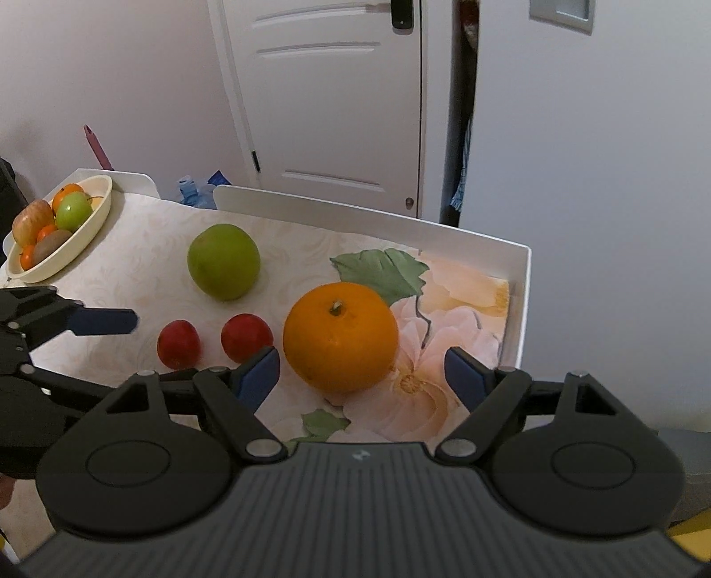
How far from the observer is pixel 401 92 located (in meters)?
0.956

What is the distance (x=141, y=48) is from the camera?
2.372ft

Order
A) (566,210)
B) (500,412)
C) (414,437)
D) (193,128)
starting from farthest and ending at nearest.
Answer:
(193,128) → (566,210) → (414,437) → (500,412)

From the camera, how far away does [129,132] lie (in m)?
0.835

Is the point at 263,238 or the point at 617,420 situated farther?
the point at 263,238

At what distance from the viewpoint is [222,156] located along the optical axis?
129.7 centimetres

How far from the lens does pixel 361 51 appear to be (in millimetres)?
892

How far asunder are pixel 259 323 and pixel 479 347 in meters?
0.131

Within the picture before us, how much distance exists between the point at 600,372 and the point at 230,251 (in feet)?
1.546

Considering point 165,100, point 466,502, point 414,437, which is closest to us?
point 466,502

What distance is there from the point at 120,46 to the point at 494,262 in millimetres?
1187

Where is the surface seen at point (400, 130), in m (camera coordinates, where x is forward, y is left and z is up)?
(1.062, -0.141, 0.490)

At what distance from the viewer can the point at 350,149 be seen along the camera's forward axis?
47.16 inches

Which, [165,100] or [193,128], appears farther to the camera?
[193,128]

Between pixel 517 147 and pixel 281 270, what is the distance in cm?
20.3

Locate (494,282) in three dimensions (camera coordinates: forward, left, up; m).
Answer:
(0.209, -0.091, -0.006)

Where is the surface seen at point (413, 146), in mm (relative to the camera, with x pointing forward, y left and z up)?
(1089, -190, 441)

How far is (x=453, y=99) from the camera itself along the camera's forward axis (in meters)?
0.220

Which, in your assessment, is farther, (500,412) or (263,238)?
(263,238)

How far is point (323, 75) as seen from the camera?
100.6cm

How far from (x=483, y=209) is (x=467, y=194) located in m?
0.020

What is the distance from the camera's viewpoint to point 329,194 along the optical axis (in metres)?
1.409

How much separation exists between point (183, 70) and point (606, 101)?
129.3 centimetres
